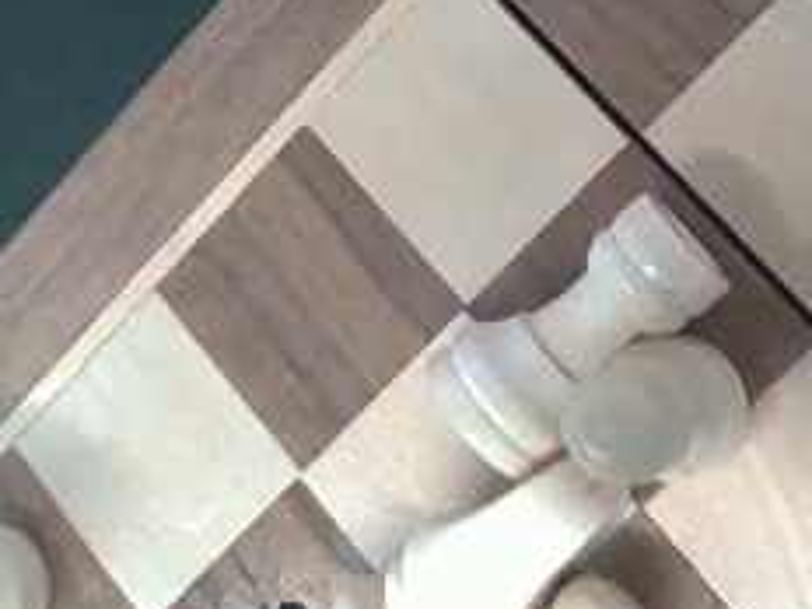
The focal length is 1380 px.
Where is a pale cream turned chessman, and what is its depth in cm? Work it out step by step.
Location: (502, 376)
Opposite edges: (462, 432), (687, 232)
Size in the image = √((687 - 462)² + (432 - 232)²) = 301 px
True size ≈ 3.1 cm
Depth = focal length · true size / size in the image = 1380 · 3.1 / 301 = 14.2 cm
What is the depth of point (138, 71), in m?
0.206
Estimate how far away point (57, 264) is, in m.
0.178
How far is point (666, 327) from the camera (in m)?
0.144
